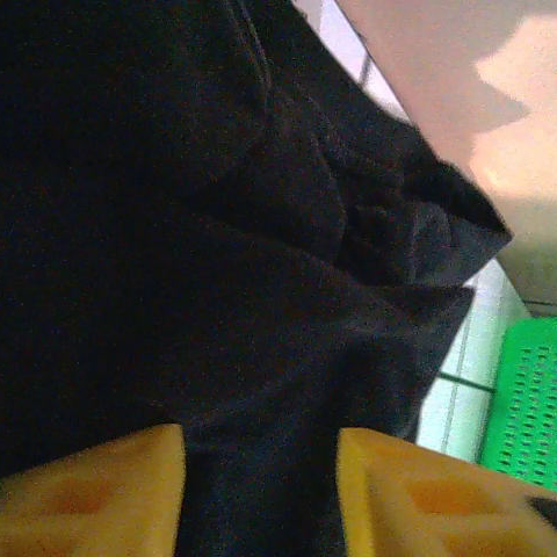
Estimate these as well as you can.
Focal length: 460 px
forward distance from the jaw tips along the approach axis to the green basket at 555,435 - 18.6 cm.
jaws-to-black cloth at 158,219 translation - Left 1.9 cm, then up 4.4 cm, then forward 1.5 cm.
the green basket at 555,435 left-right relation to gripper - Right.
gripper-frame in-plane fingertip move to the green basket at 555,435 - Right 22.4 cm, then down 18.3 cm.
